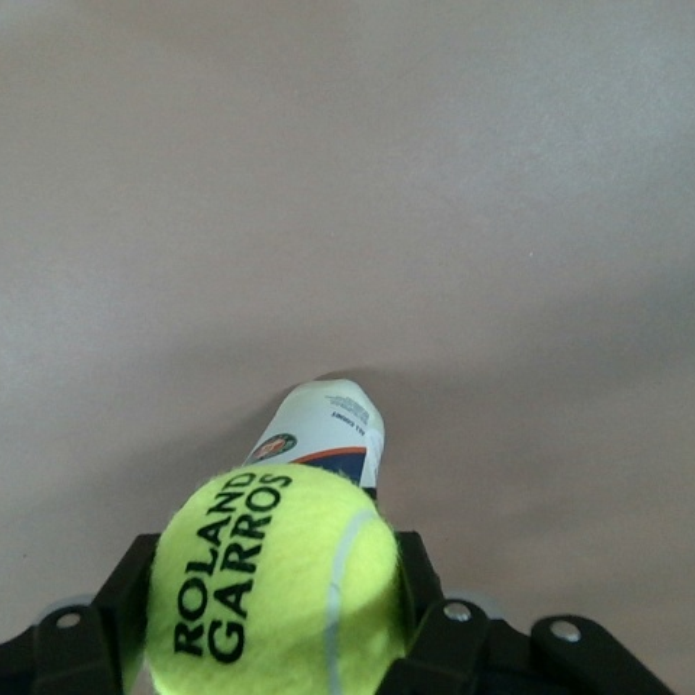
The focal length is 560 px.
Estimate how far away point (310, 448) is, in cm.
27.9
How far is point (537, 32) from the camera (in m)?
0.347
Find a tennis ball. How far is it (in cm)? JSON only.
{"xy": [277, 575], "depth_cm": 11.7}
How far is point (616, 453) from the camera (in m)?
0.389
